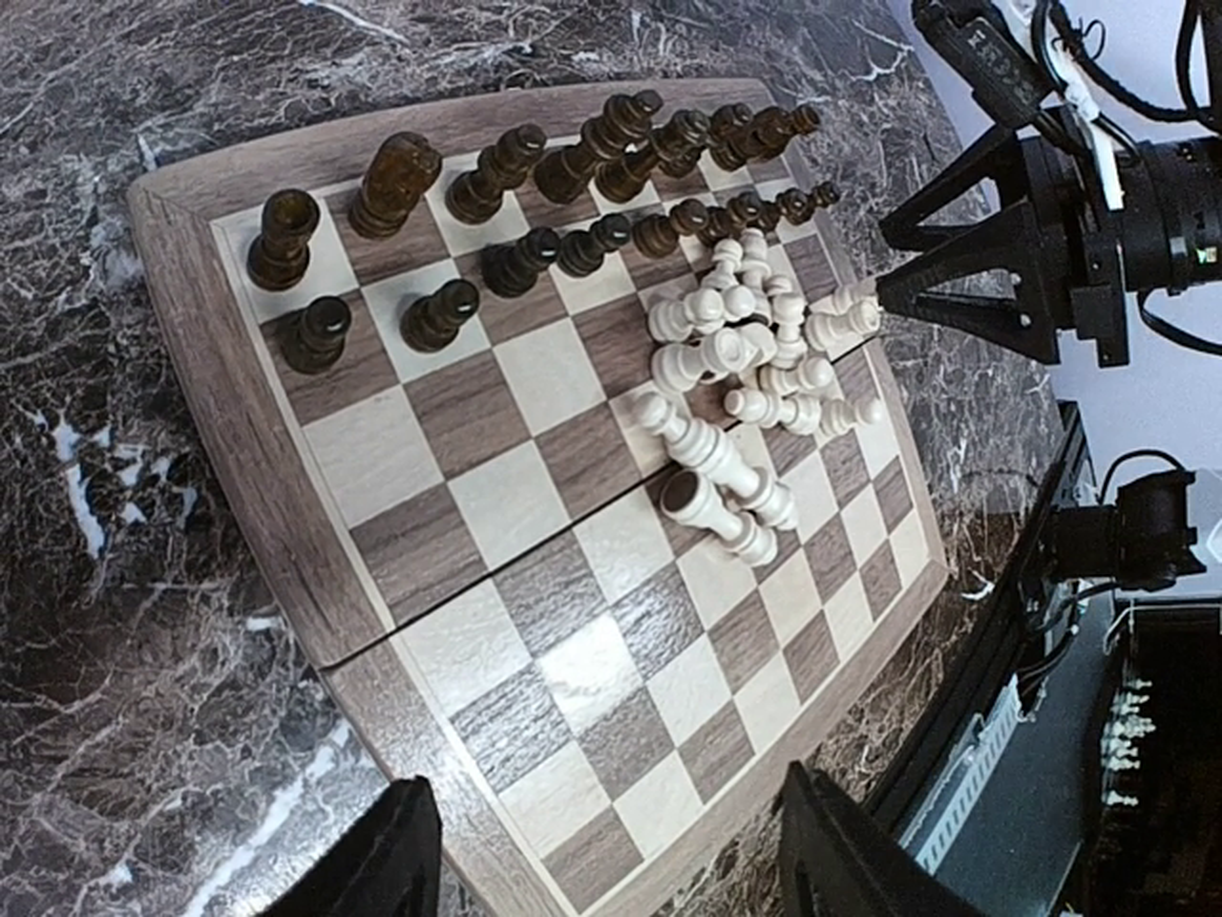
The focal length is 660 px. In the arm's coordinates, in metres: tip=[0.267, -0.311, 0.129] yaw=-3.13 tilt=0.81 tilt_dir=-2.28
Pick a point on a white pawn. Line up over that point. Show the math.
White pawn: at (694, 505)
Going straight down, the gripper lands at: (421, 704)
Offset right in the picture ≈ 0.083 m
Offset up in the picture ≈ 0.057 m
Picture right, in the arm's axes = (cos(yaw), sin(yaw)) = (cos(-3.13), sin(-3.13)) = (-1.000, -0.012)
Picture up, in the arm's axes = (-sin(yaw), cos(yaw)) = (0.012, -1.000)
Move = offset right × picture right + offset up × picture up = 0.083 × (-1.000, -0.012) + 0.057 × (0.012, -1.000) = (-0.082, -0.058) m
New position = tip + move = (0.267, -0.311) + (-0.082, -0.058) = (0.185, -0.369) m
Distance to move = √((-0.082)² + (-0.058)²) = 0.100 m
Lined up to begin with (within 0.02 m)? 0.100 ≥ 0.02, so no
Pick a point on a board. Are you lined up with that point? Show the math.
Board: at (592, 679)
Going straight down, the gripper lands at: (421, 704)
Offset right in the picture ≈ 0.056 m
Offset up in the picture ≈ 0.003 m
Picture right, in the arm's axes = (cos(yaw), sin(yaw)) = (cos(-3.13), sin(-3.13)) = (-1.000, -0.012)
Picture up, in the arm's axes = (-sin(yaw), cos(yaw)) = (0.012, -1.000)
Move = offset right × picture right + offset up × picture up = 0.056 × (-1.000, -0.012) + 0.003 × (0.012, -1.000) = (-0.056, -0.004) m
New position = tip + move = (0.267, -0.311) + (-0.056, -0.004) = (0.211, -0.315) m
Distance to move = √((-0.056)² + (-0.004)²) = 0.056 m
Lined up (within 0.02 m)? 0.056 ≥ 0.02, so no
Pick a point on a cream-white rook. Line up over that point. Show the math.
Cream-white rook: at (760, 409)
Going straight down, the gripper lands at: (421, 704)
Offset right in the picture ≈ 0.120 m
Offset up in the picture ≈ 0.093 m
Picture right, in the arm's axes = (cos(yaw), sin(yaw)) = (cos(-3.13), sin(-3.13)) = (-1.000, -0.012)
Picture up, in the arm's axes = (-sin(yaw), cos(yaw)) = (0.012, -1.000)
Move = offset right × picture right + offset up × picture up = 0.120 × (-1.000, -0.012) + 0.093 × (0.012, -1.000) = (-0.119, -0.094) m
New position = tip + move = (0.267, -0.311) + (-0.119, -0.094) = (0.148, -0.405) m
Distance to move = √((-0.119)² + (-0.094)²) = 0.152 m
Lined up to begin with (within 0.02 m)? 0.152 ≥ 0.02, so no
